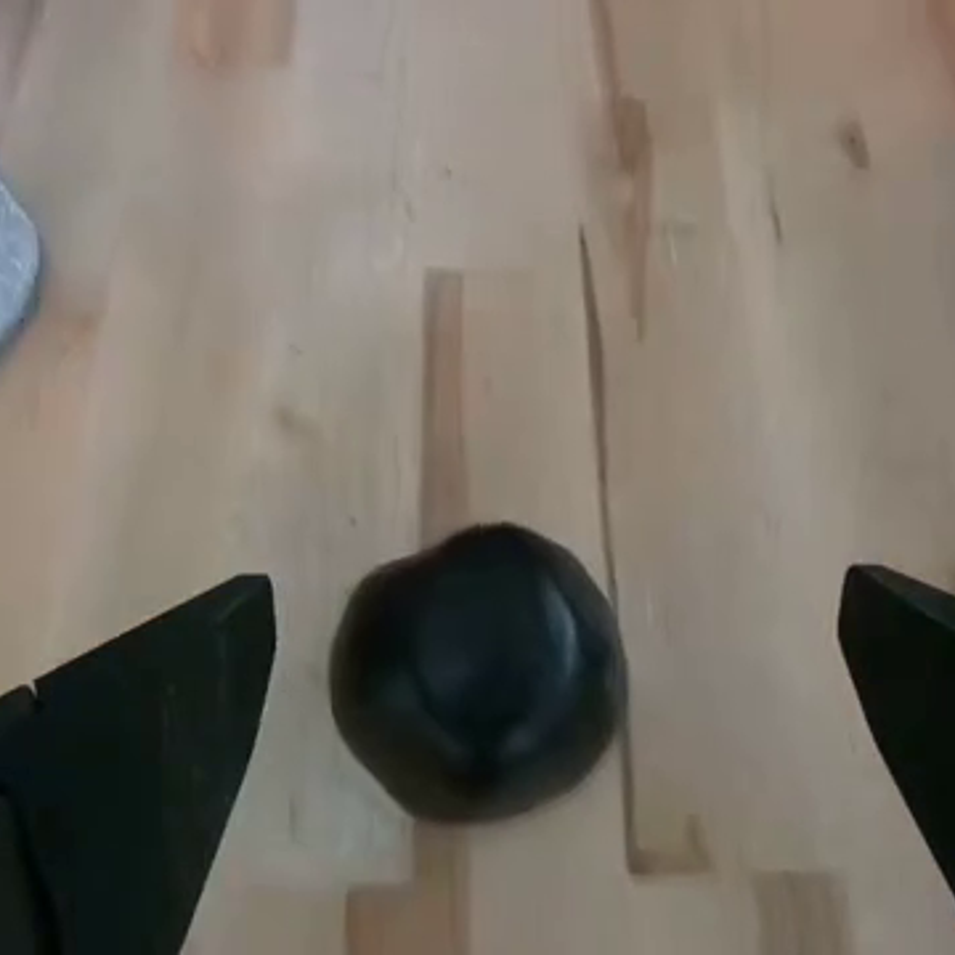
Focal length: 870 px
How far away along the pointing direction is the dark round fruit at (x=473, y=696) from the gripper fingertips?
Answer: It's 2.4 centimetres.
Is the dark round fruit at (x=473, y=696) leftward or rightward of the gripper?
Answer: Left.
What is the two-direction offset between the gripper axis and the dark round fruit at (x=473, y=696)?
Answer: Shift 1.4 centimetres to the left and 2.9 centimetres down.
